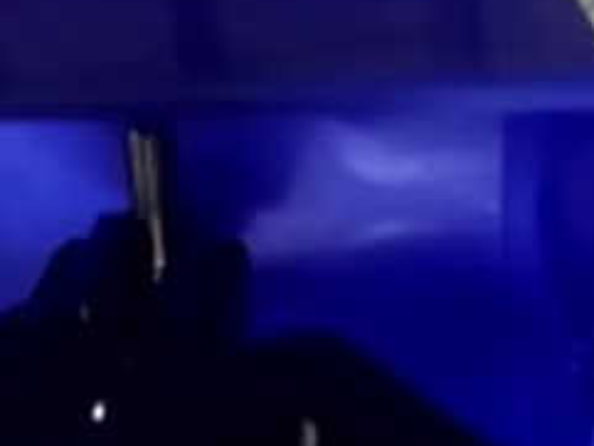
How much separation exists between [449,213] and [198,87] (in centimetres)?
9.5

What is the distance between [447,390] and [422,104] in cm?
11.1

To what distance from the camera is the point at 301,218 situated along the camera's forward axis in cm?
19.1

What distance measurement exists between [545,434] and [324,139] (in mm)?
70

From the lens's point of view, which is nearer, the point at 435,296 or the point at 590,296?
the point at 590,296

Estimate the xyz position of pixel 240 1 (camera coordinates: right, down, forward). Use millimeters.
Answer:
(-9, -34, 141)

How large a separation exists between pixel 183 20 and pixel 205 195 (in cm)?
6.1

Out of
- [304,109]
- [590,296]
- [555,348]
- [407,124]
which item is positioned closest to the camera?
[304,109]

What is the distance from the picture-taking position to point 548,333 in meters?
0.162

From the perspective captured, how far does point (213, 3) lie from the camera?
0.466 ft

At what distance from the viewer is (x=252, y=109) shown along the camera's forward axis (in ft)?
0.345

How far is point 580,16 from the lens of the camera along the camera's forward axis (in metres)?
0.129

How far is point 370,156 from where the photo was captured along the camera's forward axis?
18.4 cm

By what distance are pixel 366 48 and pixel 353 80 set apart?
0.50 inches

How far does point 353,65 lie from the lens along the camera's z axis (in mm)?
109

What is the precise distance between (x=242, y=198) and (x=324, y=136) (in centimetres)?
2.1

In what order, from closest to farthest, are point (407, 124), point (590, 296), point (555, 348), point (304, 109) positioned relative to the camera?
point (304, 109)
point (590, 296)
point (555, 348)
point (407, 124)

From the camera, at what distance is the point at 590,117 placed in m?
0.139

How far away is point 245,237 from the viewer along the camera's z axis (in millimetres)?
194

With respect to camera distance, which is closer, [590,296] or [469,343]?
[590,296]

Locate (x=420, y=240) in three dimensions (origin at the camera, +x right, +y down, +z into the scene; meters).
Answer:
(0.025, 0.004, 0.192)

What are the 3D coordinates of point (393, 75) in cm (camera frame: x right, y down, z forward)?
(1.1, -1.7, 10.5)

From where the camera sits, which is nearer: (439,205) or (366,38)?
(366,38)
